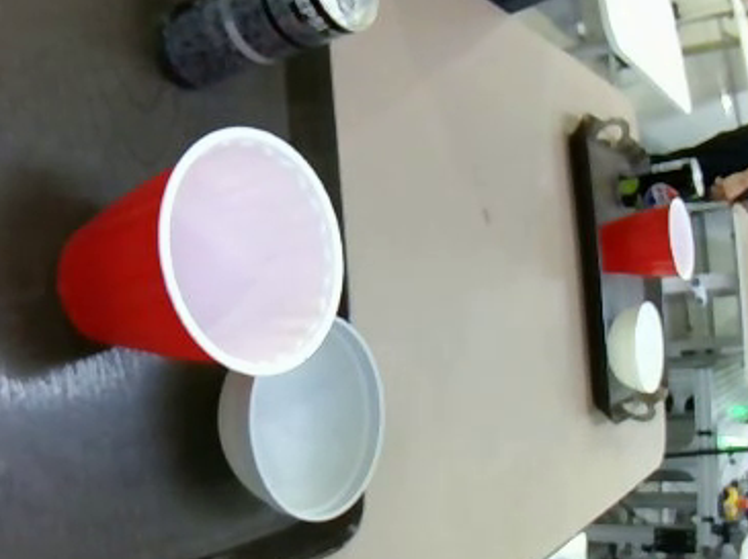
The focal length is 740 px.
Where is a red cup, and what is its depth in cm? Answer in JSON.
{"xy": [644, 244], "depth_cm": 88.0}
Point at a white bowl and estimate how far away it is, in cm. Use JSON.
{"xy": [302, 428], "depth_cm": 44.6}
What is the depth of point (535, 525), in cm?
75.0
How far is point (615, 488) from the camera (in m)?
0.967
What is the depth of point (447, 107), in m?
0.655
